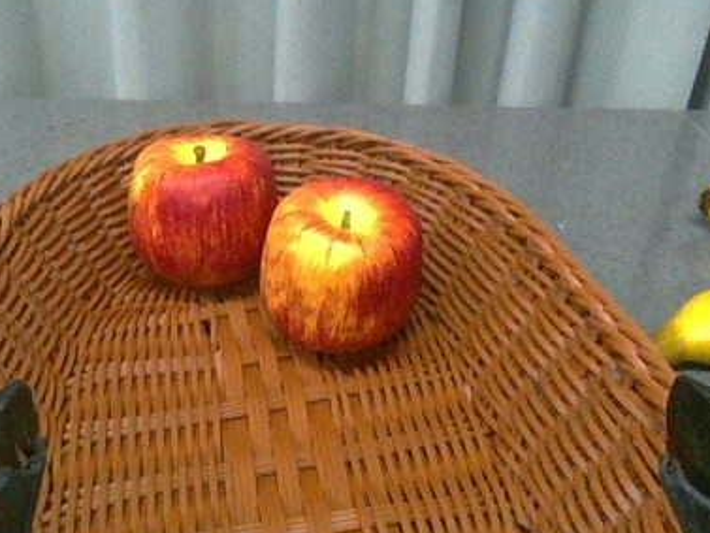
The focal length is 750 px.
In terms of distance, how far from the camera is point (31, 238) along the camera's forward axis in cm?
31.2

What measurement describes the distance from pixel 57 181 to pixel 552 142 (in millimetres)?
384

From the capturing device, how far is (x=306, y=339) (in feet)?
1.001

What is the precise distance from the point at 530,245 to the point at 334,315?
3.34 inches

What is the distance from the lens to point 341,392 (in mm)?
307

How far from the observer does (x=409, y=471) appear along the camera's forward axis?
0.277 metres

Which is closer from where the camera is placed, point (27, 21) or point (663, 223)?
point (663, 223)

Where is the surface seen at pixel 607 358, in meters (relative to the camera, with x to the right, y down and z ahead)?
(0.083, 0.030, 0.262)

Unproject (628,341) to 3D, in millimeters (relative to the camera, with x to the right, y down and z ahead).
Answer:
(89, 24, 259)

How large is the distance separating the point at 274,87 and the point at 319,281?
0.387 metres

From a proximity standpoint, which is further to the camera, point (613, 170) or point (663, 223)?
point (613, 170)

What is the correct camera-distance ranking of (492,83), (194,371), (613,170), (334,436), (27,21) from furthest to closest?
(492,83)
(27,21)
(613,170)
(194,371)
(334,436)

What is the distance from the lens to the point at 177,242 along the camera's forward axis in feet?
1.042

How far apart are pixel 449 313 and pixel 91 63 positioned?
0.430 meters

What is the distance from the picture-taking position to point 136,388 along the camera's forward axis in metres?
0.300

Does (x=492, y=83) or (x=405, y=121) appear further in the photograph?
(x=492, y=83)

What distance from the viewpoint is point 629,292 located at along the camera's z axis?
1.343 feet

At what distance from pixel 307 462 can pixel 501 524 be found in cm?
6.9

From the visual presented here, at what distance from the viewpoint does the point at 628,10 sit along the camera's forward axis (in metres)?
0.628

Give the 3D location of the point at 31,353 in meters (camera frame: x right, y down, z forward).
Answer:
(-0.127, 0.034, 0.284)

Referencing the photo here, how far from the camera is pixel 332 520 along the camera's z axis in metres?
0.255

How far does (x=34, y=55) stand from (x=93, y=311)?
1.234 ft

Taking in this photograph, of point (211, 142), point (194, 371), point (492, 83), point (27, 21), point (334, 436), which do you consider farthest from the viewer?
point (492, 83)
